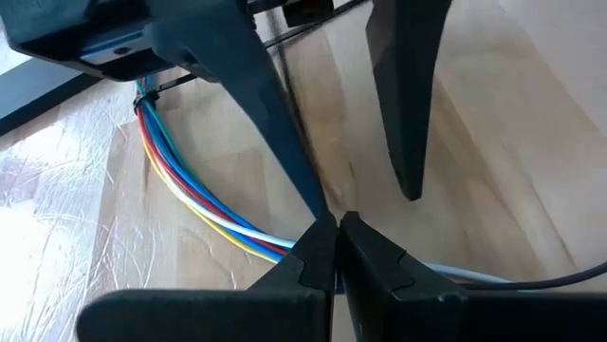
Distance of the spot at pixel (220, 280) from camera < 0.097 meters? True or false?
Answer: false
Which is closest to the camera between the spot at pixel (392, 264) and the spot at pixel (590, 161)?
Answer: spot at pixel (392, 264)
So how much further back is the spot at pixel (335, 55) than the spot at pixel (415, 133), then, in meters? A rough figure will do. Just the number.
Answer: 0.07
